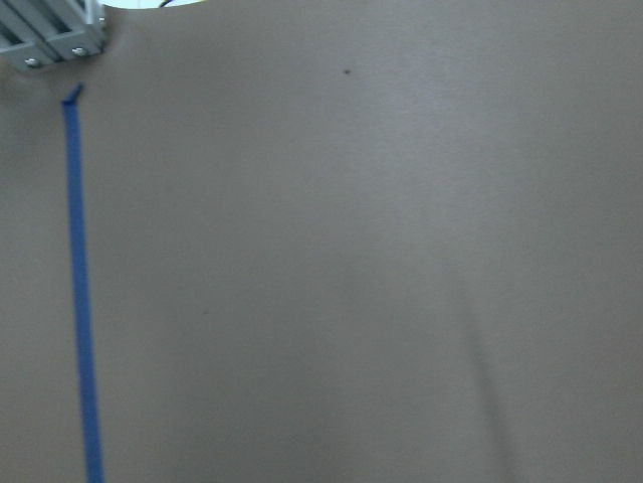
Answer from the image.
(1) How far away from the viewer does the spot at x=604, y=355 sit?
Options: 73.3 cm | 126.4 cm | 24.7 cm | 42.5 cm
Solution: 24.7 cm
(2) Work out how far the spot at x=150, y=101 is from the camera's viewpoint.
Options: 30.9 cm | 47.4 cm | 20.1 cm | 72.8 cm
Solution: 30.9 cm
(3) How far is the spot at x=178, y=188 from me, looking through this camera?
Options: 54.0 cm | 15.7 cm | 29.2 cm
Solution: 29.2 cm
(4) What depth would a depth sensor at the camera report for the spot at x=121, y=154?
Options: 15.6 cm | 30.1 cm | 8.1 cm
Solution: 30.1 cm
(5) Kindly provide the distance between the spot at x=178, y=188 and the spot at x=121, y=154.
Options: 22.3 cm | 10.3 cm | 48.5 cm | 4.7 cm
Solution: 4.7 cm
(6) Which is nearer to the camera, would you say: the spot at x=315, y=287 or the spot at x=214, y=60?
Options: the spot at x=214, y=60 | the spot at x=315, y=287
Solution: the spot at x=315, y=287
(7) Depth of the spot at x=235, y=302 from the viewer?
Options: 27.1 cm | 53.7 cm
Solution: 27.1 cm
